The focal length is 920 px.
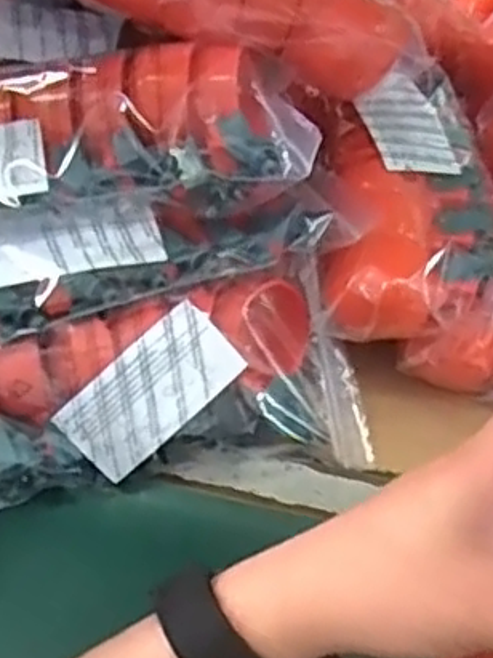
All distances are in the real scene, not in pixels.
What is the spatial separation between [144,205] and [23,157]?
0.228 ft

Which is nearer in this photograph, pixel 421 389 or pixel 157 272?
pixel 157 272

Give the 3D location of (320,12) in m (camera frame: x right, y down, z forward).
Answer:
(0.040, -0.170, 0.504)

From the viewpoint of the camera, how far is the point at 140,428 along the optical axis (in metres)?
0.49

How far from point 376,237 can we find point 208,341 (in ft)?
0.37

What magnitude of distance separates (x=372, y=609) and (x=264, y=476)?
20.8cm

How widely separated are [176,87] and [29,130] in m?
0.08

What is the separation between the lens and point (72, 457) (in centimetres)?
50.0

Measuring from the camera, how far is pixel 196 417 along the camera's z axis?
0.50 metres

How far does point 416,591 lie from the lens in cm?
31.5

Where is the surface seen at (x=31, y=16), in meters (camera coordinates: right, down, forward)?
(-0.132, -0.191, 0.575)

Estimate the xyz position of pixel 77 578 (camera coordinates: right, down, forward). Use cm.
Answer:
(-9.0, 13.2, 48.6)

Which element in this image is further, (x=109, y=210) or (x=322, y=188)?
(x=322, y=188)

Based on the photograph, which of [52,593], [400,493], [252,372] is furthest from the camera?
[252,372]

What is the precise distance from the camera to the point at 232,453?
20.84 inches

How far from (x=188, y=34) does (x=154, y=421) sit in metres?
0.21

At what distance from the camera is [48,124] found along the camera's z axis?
1.605 feet

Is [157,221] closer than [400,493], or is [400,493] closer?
[400,493]

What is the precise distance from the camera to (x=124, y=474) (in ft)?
1.63

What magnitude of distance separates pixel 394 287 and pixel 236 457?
131 millimetres

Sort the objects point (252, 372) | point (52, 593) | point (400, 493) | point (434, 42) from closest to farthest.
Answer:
1. point (400, 493)
2. point (52, 593)
3. point (252, 372)
4. point (434, 42)

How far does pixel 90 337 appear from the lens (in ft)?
1.62

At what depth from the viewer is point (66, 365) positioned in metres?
0.49
